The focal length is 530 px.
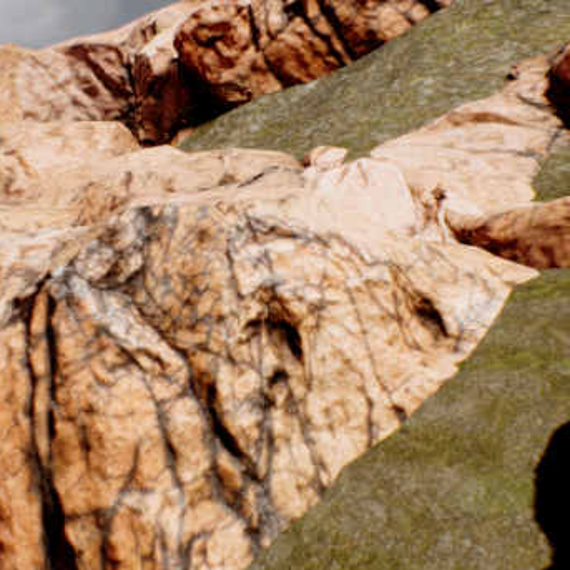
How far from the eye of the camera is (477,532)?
411 inches

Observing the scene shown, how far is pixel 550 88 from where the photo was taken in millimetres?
25217

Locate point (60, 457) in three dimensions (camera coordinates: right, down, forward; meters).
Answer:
(-5.18, 3.83, 12.67)

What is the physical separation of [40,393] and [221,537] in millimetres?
5349

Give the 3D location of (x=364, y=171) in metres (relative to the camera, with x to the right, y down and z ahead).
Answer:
(2.99, -4.40, 20.19)

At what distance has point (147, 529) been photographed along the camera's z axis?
11.9 m

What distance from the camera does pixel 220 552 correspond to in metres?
12.0

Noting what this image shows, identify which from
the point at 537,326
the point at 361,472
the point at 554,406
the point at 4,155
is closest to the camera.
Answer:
the point at 554,406

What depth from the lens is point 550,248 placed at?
1652 centimetres

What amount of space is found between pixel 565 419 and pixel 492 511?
2.53 meters

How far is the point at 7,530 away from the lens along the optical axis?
13261 mm

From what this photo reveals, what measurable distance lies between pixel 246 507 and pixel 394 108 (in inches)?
1057

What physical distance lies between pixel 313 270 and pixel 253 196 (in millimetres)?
3108

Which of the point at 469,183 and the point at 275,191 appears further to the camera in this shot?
the point at 469,183

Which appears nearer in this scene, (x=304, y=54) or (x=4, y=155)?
(x=4, y=155)

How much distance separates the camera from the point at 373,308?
549 inches

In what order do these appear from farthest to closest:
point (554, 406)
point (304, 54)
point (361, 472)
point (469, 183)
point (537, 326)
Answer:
point (304, 54), point (469, 183), point (537, 326), point (361, 472), point (554, 406)

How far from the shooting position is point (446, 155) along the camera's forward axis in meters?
24.2

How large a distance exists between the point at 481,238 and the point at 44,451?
14.3m

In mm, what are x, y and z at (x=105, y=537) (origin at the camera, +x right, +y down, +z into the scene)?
(-3849, 5173, 12082)

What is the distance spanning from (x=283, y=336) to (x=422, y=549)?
4863 mm

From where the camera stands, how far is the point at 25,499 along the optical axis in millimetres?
13061

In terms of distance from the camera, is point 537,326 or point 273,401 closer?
point 273,401
